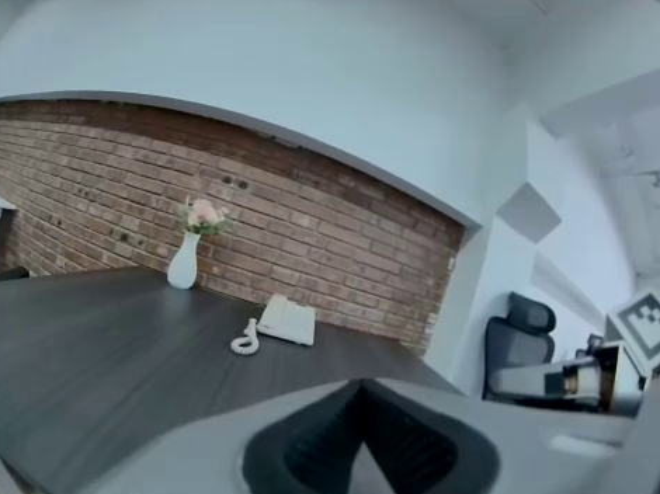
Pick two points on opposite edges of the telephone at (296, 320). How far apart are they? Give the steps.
Physical size ≈ 16.7 cm
Opposite edges: (264, 311), (314, 326)
Size in the image = √((314 − 264)² + (326 − 311)²) = 52 px
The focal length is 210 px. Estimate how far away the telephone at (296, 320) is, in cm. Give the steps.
Distance from the camera = focal length × physical size ÷ size in the image = 210 × 16.7 ÷ 52 = 67.4 cm
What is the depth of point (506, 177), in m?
0.858
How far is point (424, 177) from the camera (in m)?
0.841
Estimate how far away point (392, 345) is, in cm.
89.5
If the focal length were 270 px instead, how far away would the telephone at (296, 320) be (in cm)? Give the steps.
Distance from the camera = focal length × physical size ÷ size in the image = 270 × 16.7 ÷ 52 = 86.7 cm
